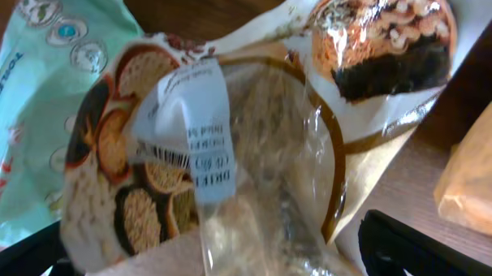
Is the packet at (72, 26) on the gripper's right or left side? Return JSON.
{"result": "left"}

What's the approach-axis offset to the packet at (72, 26) from the fingertips? Give it in mm. No need to be exact. Return JSON.
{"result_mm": 29}

